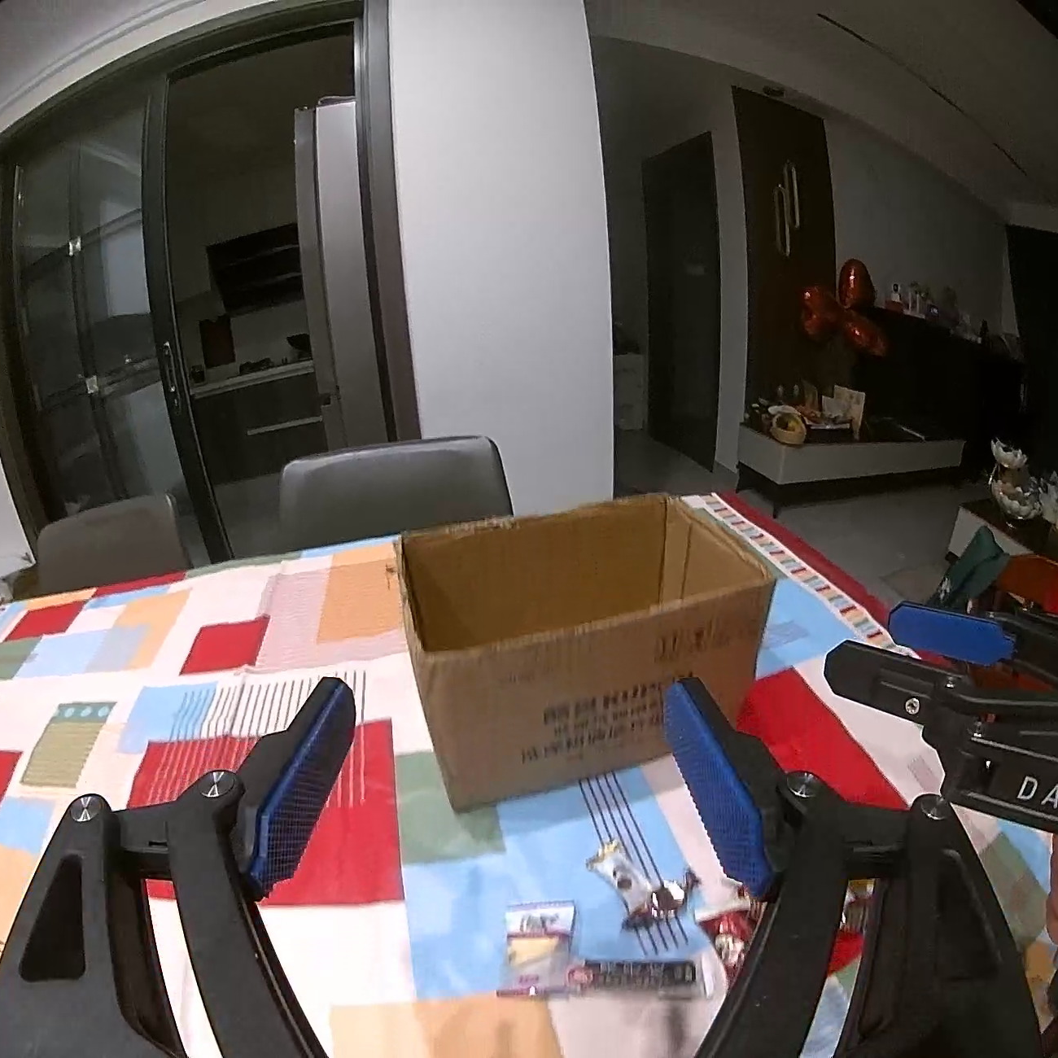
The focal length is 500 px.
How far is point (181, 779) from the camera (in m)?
0.333
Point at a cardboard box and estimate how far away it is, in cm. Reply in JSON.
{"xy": [513, 659], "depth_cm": 25.5}
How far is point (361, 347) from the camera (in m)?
1.368
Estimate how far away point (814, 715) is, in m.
0.359
